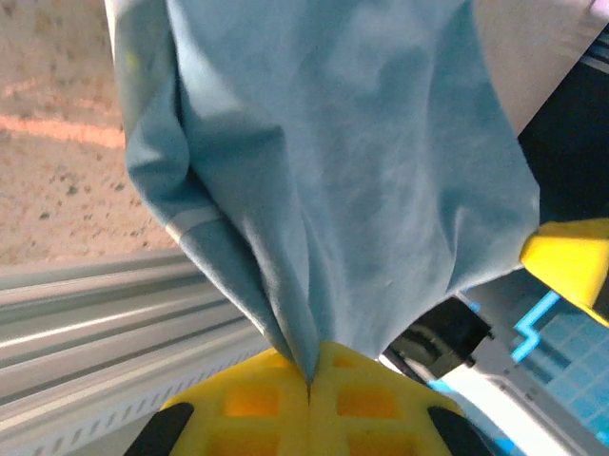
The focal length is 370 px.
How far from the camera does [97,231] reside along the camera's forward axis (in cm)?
14.9

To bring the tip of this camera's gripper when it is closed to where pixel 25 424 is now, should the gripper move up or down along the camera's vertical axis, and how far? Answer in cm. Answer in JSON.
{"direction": "down", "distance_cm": 6.9}

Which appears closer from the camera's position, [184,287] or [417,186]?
[417,186]

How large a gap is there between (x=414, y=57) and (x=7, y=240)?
0.192 metres

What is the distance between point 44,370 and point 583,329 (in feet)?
2.395

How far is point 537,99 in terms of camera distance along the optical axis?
537 mm

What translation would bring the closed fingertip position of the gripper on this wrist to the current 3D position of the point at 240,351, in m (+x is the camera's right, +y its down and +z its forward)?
(-0.061, 0.083, 0.253)

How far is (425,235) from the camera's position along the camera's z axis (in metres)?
0.197

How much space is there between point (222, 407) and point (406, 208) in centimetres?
14.6

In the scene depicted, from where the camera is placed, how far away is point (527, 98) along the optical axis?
494 millimetres

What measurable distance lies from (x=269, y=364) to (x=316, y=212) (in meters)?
0.085

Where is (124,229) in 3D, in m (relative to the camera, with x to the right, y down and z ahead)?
(-0.077, 0.001, 0.158)

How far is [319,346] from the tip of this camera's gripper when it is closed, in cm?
1.1

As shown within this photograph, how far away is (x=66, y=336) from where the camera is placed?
0.172 m

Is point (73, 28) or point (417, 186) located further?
point (417, 186)

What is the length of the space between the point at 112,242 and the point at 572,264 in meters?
0.219

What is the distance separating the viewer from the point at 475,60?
20.5cm

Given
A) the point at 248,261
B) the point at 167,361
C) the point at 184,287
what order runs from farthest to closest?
the point at 167,361, the point at 184,287, the point at 248,261

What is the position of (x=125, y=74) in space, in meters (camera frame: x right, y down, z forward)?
(-0.052, -0.045, 0.107)

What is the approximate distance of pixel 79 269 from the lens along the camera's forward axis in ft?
0.504

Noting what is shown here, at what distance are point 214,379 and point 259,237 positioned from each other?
0.107 feet

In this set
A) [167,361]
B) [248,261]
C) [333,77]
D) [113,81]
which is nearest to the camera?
[248,261]

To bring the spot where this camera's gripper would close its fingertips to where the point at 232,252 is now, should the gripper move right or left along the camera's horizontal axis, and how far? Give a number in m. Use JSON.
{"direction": "left", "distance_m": 0.018}

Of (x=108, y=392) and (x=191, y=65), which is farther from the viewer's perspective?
(x=108, y=392)

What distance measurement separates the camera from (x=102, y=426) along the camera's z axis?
0.255m

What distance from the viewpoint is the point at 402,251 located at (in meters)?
0.191

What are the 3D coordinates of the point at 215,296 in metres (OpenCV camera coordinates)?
(-0.060, 0.047, 0.249)
